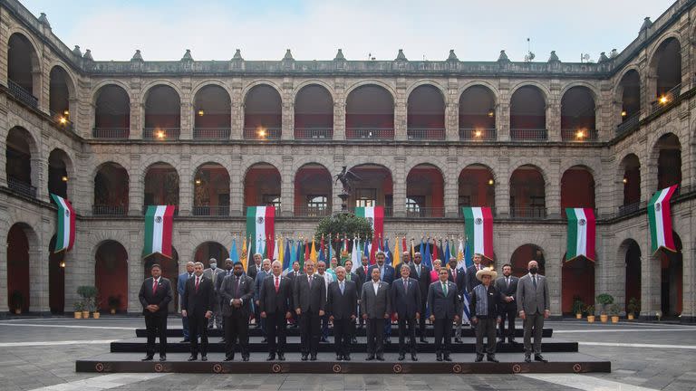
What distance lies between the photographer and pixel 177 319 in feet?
108

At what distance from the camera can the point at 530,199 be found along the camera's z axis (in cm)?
4397

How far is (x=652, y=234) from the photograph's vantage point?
1296 inches

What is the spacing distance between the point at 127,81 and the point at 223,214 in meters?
9.70

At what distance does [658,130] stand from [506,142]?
8.67 metres

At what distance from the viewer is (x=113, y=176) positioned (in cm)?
4441

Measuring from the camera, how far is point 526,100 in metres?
43.0

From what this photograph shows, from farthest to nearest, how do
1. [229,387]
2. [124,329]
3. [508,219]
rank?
1. [508,219]
2. [124,329]
3. [229,387]

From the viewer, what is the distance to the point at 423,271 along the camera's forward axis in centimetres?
1644

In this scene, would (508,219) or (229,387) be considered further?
(508,219)

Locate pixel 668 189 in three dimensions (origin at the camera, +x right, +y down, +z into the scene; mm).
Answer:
(14647, -269, 32125)

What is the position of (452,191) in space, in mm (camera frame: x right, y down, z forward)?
(6024, -235, 40438)

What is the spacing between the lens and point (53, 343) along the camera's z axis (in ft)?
62.8

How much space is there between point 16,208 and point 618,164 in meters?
31.1

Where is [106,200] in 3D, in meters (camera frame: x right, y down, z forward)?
(-14.89, 0.31, 43.31)

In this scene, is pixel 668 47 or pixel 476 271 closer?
pixel 476 271

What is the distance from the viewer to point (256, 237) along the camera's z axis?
3931 cm

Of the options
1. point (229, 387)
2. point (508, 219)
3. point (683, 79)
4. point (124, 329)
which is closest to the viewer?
point (229, 387)

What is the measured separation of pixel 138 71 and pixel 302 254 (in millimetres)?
20993

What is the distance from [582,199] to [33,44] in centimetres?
3261

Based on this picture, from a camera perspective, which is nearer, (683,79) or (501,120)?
(683,79)

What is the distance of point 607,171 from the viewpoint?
39.9 metres

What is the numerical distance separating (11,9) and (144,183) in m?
13.3
